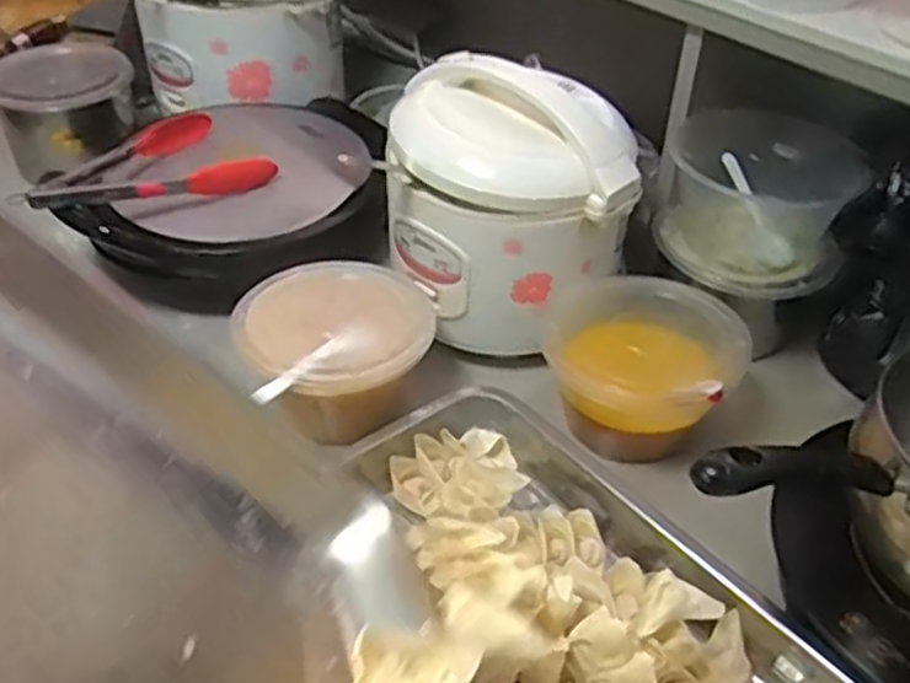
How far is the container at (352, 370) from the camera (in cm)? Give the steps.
Edge pixels: (230, 337), (435, 337)
Actual size ≈ 18.6 cm
Apparent size = 435 - 230 = 205 px
Focal length ≈ 880 px
Distance = focal length · actual size / apparent size = 880 · 18.6 / 205 = 79.8 cm
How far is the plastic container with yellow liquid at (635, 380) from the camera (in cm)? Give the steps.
Edge pixels: (543, 350), (752, 350)
Actual size ≈ 18.6 cm
Apparent size = 752 - 543 = 209 px
Distance = focal length · actual size / apparent size = 880 · 18.6 / 209 = 78.3 cm
